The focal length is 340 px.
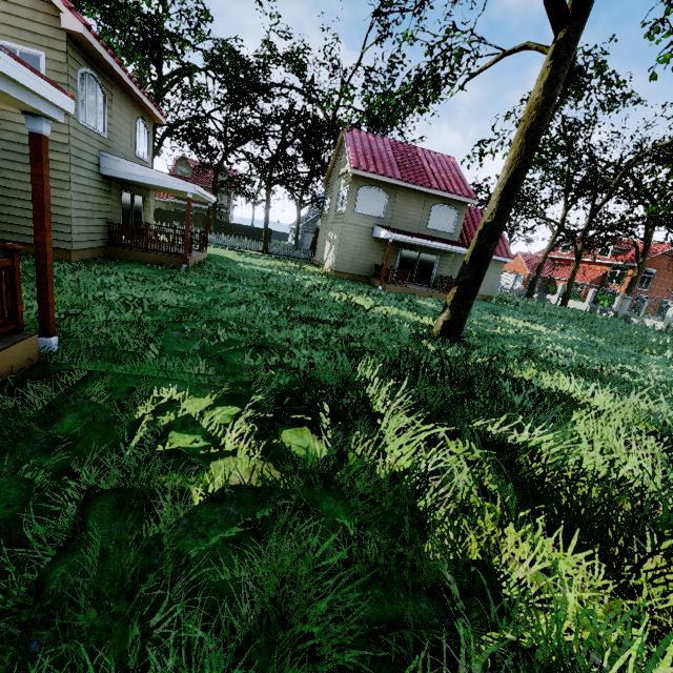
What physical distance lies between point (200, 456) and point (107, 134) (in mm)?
13881

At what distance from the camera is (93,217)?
11562 millimetres

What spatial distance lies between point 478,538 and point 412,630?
40.6 inches

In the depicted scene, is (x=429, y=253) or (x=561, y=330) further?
(x=429, y=253)

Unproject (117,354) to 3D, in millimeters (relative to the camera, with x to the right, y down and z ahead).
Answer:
(-3013, 253, 4625)

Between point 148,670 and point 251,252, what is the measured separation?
28.4 meters

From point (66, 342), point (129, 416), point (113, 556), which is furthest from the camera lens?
point (66, 342)

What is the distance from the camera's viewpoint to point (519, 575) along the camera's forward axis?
238cm

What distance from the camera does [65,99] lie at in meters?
3.84

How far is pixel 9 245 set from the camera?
3.77 meters

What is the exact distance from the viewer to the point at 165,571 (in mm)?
2049

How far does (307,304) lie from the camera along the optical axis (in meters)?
11.1

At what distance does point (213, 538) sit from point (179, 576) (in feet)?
0.92

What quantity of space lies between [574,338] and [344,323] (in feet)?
38.8

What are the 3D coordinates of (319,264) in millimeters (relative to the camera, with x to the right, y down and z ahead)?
(-1366, -5673, 26500)

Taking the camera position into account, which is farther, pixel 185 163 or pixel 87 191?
pixel 185 163

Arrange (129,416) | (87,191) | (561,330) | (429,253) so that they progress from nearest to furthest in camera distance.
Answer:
(129,416)
(87,191)
(561,330)
(429,253)

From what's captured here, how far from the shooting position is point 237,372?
16.6 ft

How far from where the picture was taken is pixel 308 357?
6.32 metres

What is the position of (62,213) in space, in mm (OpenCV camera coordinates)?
(-8268, -3698, 10156)

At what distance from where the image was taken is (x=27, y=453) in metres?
2.80

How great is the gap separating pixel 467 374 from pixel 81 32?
12.9 meters

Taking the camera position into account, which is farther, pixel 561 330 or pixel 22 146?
pixel 561 330
